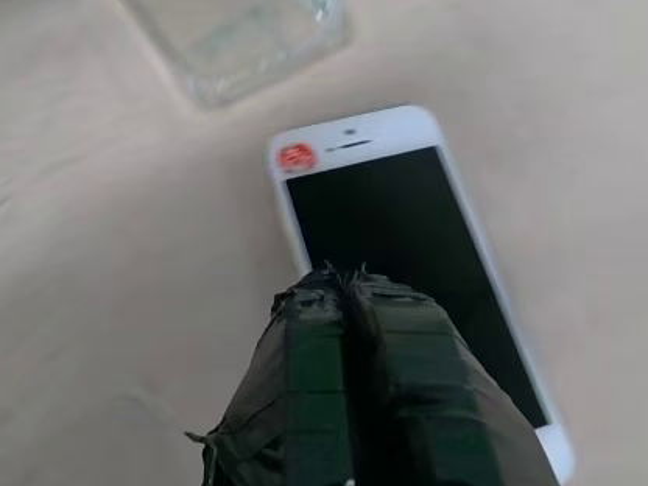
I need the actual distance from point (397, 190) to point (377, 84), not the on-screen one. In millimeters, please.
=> About 37 mm.
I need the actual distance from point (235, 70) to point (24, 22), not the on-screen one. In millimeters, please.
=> About 70 mm.
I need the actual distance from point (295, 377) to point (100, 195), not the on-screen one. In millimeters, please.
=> About 125 mm.
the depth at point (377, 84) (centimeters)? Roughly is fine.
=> I'd say 19 cm.
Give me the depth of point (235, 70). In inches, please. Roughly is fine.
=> 8 in.
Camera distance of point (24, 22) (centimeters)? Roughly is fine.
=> The camera is 19 cm from point (24, 22).
